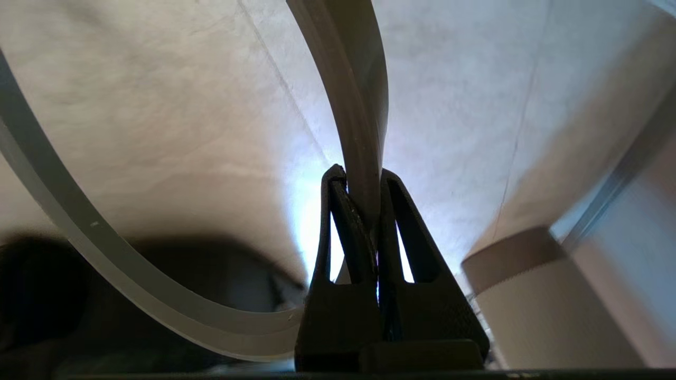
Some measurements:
The distance from the camera to the spot at (576, 350) is 699 mm.
The distance between the lens and the spot at (26, 35) is 263 mm.
Behind the spot at (34, 63), at a greater camera distance, sits the spot at (630, 277), by 484 mm.
The spot at (576, 350) and the spot at (630, 277) are 229 mm apart.
The distance separating the spot at (26, 35) and the spot at (590, 155) is roughly 825 mm.
Along the camera's viewing axis, the spot at (590, 155) is 639 mm out.
The spot at (625, 100) is at a depth of 531 mm.
